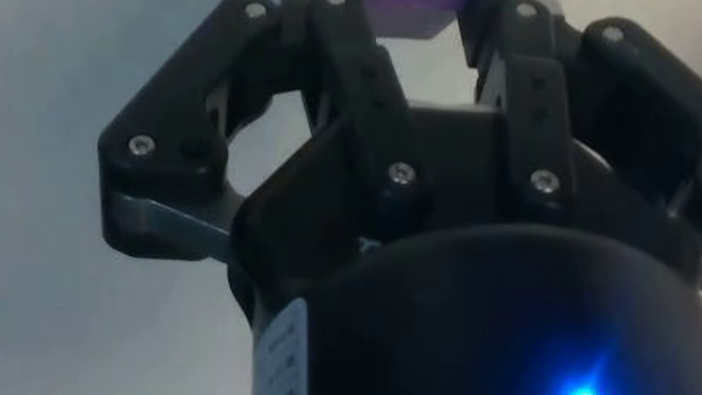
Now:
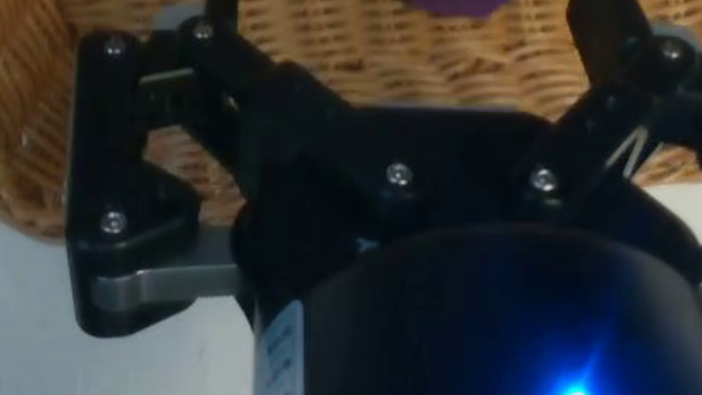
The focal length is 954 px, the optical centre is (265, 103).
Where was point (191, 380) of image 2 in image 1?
out of view
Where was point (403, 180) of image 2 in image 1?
moved
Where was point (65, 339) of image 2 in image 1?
out of view
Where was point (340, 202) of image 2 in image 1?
moved
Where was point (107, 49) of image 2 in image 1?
moved
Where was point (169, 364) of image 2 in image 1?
out of view
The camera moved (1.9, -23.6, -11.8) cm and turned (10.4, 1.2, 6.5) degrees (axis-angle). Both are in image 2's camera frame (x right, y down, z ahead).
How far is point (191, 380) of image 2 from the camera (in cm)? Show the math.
Match in image 1: out of view, so can't triangulate
Depth ≈ 39.8 cm
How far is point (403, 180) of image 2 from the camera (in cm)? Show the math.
Match in image 1: it moved, so can't triangulate
Depth ≈ 13.6 cm
